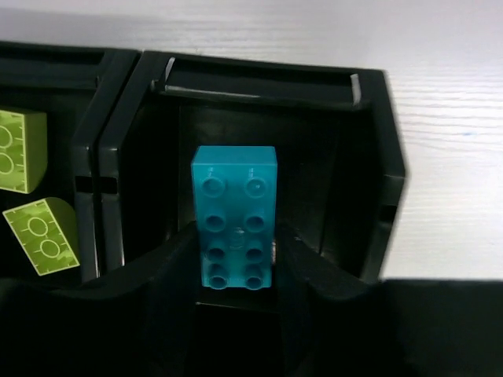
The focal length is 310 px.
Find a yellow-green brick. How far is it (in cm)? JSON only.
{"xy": [23, 127], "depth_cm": 16.9}
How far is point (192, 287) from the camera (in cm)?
11.6
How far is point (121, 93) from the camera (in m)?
0.136
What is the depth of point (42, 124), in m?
0.182
